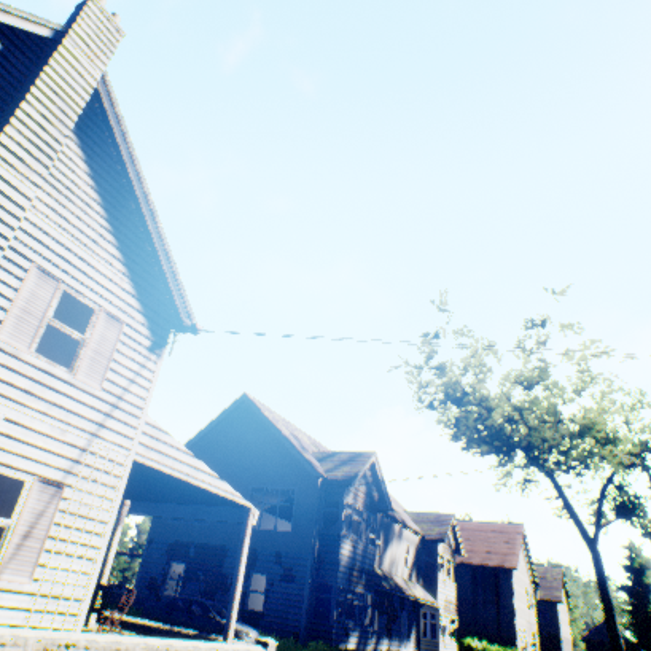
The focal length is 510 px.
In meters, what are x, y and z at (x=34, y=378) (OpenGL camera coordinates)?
(-5.41, -0.95, -9.17)

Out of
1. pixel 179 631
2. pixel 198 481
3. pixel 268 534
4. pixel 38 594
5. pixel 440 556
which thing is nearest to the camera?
pixel 38 594

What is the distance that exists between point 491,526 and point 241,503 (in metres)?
44.0

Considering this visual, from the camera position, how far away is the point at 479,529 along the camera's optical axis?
5184cm

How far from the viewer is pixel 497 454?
113 feet

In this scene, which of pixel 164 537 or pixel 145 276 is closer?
pixel 145 276

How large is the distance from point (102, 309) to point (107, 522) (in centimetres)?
433

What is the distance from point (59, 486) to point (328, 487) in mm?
17634

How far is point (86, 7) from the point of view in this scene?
34.0ft

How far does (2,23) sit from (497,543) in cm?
5214

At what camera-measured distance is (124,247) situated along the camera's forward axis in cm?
1144

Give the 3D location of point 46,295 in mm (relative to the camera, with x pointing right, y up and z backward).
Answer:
(-5429, 607, -9515)

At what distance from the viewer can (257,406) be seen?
28.5 m

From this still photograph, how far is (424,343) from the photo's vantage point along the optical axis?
108 feet

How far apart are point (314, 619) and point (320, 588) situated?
4.06ft

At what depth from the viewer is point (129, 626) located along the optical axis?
1640 cm

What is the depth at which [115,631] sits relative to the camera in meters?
14.7

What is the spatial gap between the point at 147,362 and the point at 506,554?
1763 inches

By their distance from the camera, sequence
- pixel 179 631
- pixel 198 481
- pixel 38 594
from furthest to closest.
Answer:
1. pixel 179 631
2. pixel 198 481
3. pixel 38 594

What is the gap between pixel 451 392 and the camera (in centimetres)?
3284

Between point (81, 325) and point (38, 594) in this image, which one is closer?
point (38, 594)

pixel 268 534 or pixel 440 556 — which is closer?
pixel 268 534

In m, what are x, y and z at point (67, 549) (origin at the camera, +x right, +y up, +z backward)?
(-4.80, -4.11, -9.47)
